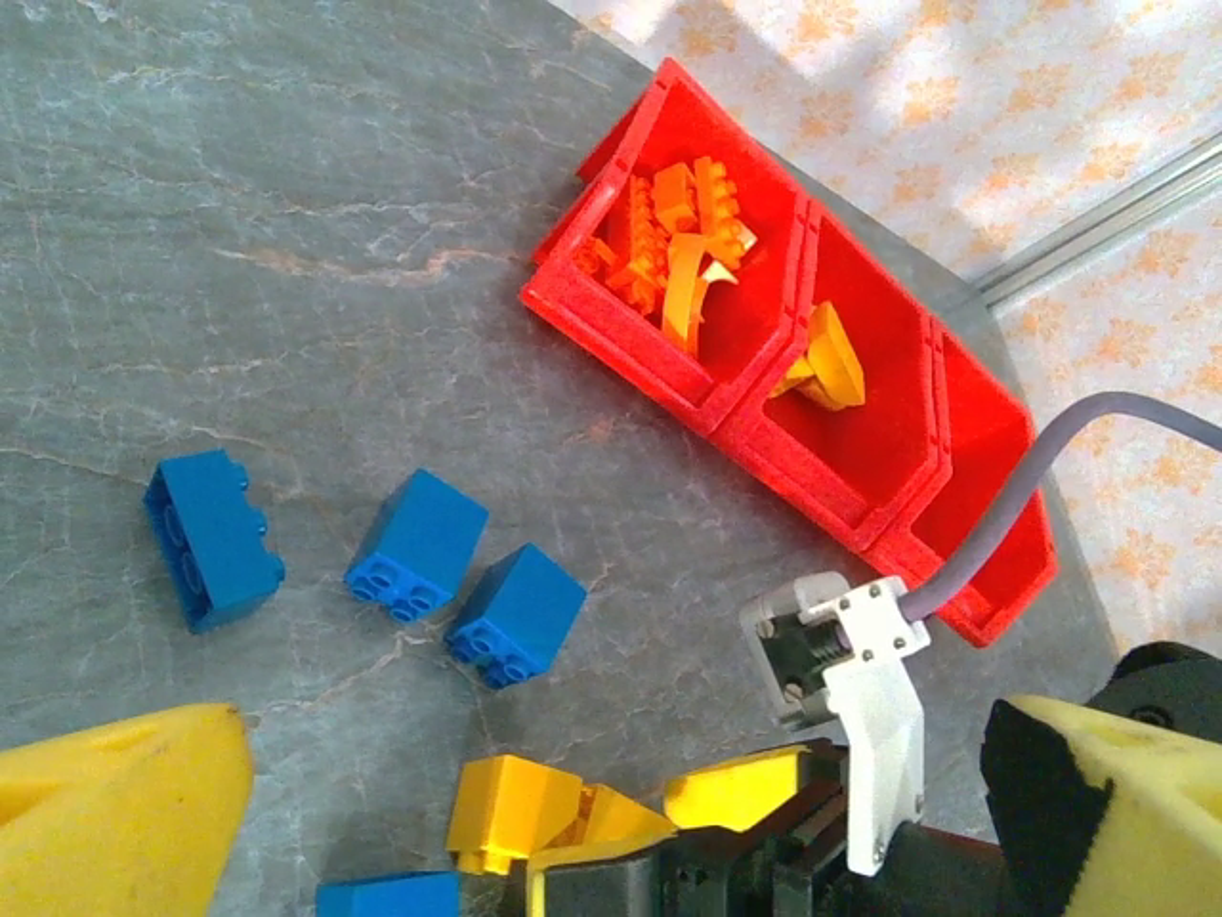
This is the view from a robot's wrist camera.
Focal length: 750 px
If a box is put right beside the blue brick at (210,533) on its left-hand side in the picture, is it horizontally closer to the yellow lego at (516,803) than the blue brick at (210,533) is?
No.
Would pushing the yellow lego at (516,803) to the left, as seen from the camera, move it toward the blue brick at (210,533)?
Yes.
